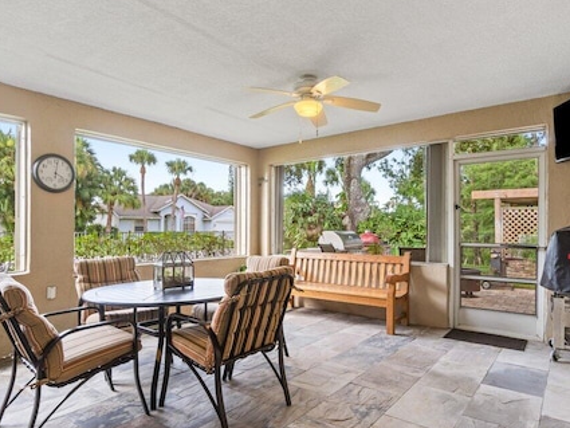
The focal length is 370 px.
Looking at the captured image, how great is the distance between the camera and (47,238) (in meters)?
3.87

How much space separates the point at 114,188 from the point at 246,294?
351cm

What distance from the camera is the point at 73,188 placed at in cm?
405

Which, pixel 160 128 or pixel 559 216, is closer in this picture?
pixel 559 216

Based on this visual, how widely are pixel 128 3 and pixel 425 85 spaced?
255 cm

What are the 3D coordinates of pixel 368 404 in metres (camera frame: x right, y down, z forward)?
(0.57, 1.30, 2.43)

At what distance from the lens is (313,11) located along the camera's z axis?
236 cm

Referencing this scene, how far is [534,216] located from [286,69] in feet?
10.0

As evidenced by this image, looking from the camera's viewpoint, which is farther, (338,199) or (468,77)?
(338,199)

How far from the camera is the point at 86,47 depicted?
2924 millimetres

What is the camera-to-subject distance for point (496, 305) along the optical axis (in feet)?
13.4

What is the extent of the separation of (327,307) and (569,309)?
2941 mm

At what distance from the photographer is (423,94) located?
374 cm

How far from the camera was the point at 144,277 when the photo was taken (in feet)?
15.1

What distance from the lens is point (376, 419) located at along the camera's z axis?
88.1 inches

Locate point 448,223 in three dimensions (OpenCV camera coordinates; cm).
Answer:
(200, 12, 440)

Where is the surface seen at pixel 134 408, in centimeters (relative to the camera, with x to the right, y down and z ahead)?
(-100, 131, 246)

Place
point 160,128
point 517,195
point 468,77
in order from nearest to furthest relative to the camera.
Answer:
point 468,77
point 517,195
point 160,128

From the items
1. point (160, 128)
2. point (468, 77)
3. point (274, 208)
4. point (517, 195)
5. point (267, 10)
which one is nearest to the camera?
point (267, 10)

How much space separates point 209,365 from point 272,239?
159 inches

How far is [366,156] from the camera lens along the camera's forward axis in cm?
530

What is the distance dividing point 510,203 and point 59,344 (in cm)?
435
